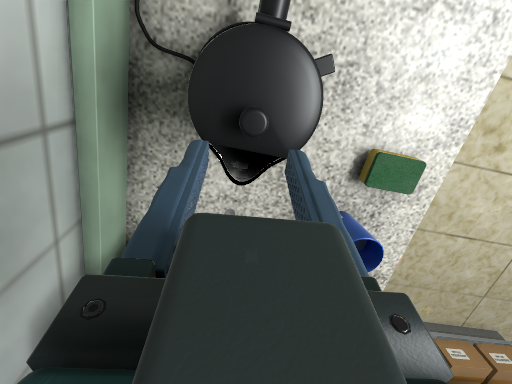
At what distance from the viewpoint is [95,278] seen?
0.197 ft

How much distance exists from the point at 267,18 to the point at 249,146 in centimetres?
10.0

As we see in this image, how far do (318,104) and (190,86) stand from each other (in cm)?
11.0

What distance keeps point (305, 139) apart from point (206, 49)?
111mm

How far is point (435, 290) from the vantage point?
187.0 cm

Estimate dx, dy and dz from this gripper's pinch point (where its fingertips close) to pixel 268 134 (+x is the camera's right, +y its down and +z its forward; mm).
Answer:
(16, -29, 64)

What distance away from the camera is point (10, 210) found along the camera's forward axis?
26.3cm

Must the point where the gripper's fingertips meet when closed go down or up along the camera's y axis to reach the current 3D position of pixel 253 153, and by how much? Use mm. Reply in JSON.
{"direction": "up", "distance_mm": 25}

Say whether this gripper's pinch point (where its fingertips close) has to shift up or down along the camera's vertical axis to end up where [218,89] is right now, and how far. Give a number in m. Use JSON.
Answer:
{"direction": "up", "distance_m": 0.062}

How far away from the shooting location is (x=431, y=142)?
472mm

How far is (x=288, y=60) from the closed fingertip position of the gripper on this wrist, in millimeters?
98

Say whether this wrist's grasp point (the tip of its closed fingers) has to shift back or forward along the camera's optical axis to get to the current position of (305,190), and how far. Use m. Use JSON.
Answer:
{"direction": "back", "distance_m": 0.043}

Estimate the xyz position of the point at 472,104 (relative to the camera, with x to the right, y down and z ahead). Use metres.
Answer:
(0.373, -0.151, 0.447)

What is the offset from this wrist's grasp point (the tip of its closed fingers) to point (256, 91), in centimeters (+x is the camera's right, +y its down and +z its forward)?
(0.5, -6.0, 4.7)

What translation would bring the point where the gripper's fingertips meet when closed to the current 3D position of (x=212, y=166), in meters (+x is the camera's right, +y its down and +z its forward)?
(-0.074, -0.024, 0.307)

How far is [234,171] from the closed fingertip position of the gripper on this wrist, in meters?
0.10

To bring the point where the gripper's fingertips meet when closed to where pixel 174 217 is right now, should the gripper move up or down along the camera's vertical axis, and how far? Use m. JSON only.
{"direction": "down", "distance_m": 0.032}

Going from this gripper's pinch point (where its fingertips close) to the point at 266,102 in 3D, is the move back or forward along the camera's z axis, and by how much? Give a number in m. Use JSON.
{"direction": "forward", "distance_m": 0.051}

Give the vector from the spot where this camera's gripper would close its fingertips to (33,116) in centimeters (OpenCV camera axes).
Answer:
(-22.7, -5.6, 10.4)

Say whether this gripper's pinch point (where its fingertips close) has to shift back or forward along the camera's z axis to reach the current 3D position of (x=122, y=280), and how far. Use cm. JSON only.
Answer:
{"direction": "back", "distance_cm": 10.7}
